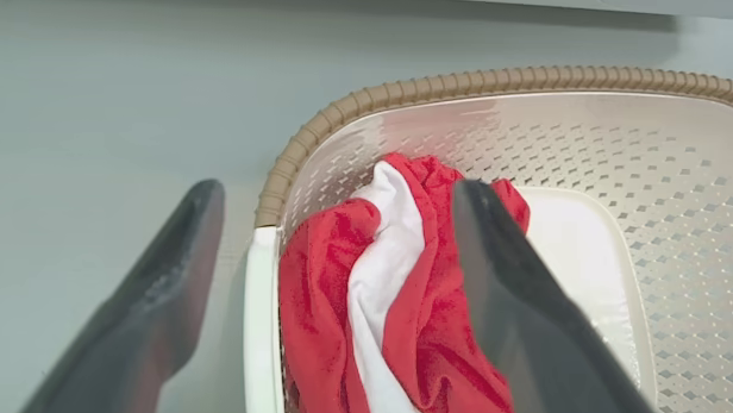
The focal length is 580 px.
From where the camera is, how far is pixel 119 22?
1.265 ft

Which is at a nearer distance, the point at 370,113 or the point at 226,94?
the point at 370,113

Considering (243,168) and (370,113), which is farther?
(243,168)

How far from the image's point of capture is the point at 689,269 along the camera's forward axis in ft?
1.234

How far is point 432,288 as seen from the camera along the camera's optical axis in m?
0.287

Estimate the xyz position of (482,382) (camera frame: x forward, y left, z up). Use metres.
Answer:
(0.263, -0.051, -0.078)

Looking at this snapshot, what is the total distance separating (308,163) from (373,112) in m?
0.042

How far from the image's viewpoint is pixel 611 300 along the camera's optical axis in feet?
1.372

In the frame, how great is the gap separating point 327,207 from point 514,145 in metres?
0.121

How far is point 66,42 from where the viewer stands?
0.373m

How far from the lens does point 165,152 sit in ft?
1.226

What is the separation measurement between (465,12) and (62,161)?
31.8cm

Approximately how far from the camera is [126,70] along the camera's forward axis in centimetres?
38.0

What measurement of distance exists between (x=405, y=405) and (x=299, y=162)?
0.382ft

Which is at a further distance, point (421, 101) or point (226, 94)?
point (226, 94)

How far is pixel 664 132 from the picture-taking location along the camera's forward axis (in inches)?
13.22

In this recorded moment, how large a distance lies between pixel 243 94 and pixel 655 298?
31.1 cm

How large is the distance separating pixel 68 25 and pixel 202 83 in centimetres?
9.9

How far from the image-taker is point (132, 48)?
0.384 meters

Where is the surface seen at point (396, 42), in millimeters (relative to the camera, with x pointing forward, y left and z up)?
(436, -23, 124)

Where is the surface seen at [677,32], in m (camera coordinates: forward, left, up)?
(0.520, -0.277, 0.155)
